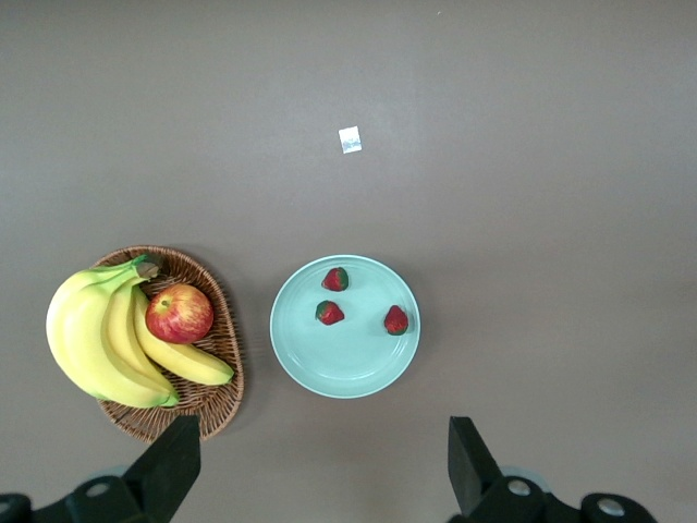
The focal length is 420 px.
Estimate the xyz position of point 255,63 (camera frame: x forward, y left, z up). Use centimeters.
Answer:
(51.9, 11.9, 25.0)

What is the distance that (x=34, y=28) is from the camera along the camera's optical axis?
20.15 inches

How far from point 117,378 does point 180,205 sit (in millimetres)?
224

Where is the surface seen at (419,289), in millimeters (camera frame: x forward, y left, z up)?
(574, -92, -31)

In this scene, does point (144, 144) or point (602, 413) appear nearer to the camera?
point (144, 144)

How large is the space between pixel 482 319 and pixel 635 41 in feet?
1.296

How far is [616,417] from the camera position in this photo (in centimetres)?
61.0

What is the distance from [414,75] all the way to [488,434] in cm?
50.6

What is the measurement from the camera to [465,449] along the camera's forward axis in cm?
12.5

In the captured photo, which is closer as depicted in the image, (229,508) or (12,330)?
(12,330)

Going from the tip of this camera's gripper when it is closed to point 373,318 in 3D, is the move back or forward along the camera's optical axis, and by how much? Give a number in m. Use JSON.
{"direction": "forward", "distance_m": 0.410}

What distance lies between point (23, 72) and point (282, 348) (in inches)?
18.61

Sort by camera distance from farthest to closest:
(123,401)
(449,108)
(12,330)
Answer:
(12,330)
(449,108)
(123,401)

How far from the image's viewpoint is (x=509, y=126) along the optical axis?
535 mm

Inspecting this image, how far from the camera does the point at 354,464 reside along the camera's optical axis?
2.040ft

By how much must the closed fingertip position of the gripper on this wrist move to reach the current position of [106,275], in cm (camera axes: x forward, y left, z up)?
(30.5, 26.5, 5.2)

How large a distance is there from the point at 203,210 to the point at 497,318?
422 millimetres

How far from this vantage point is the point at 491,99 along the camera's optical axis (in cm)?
52.9

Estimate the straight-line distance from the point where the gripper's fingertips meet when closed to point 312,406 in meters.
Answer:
0.464

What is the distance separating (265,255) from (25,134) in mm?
338

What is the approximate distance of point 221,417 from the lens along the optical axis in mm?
576

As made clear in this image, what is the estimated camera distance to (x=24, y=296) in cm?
57.0

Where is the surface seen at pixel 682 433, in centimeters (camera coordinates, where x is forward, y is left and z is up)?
(61.4, -48.4, -24.5)

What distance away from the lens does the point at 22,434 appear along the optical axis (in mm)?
607

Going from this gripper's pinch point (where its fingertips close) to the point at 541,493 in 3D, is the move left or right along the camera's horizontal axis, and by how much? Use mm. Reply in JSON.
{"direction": "right", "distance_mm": 57}

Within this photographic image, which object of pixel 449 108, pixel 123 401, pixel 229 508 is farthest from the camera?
pixel 229 508
